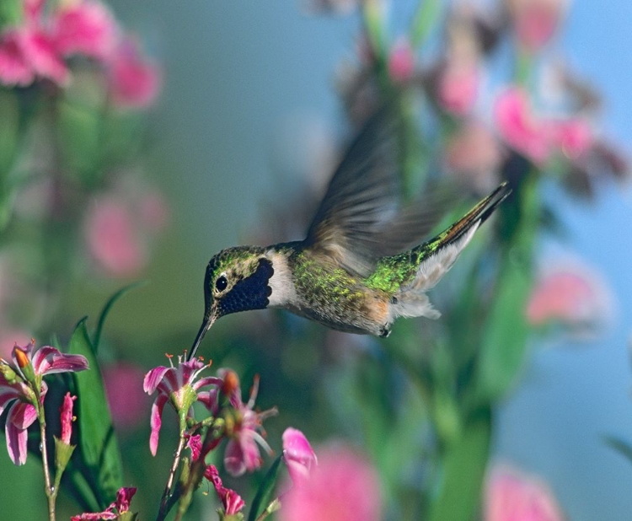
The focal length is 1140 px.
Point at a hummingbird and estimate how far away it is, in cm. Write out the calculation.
Location: (350, 249)
Edges: (188, 356), (506, 184)
Size in the image = √((506 - 188)² + (356 - 184)²) = 362 px
Real size ≈ 8.9 cm
Distance = focal length × real size / size in the image = 1140 × 8.9 / 362 = 28.0 cm
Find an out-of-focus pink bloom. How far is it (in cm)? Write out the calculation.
Location: (244, 429)
Edges: (233, 371), (245, 470)
Size in the image = √((245 - 233)² + (470 - 371)²) = 100 px
Real size ≈ 2.2 cm
Distance = focal length × real size / size in the image = 1140 × 2.2 / 100 = 25.1 cm
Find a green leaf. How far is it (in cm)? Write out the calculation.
Location: (94, 426)
Edges: (79, 323), (106, 505)
Size in the image = √((106 - 79)² + (505 - 323)²) = 184 px
Real size ≈ 4.3 cm
Distance = focal length × real size / size in the image = 1140 × 4.3 / 184 = 26.6 cm
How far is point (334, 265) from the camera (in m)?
0.29
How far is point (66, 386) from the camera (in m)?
0.27
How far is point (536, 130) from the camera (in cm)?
36.0
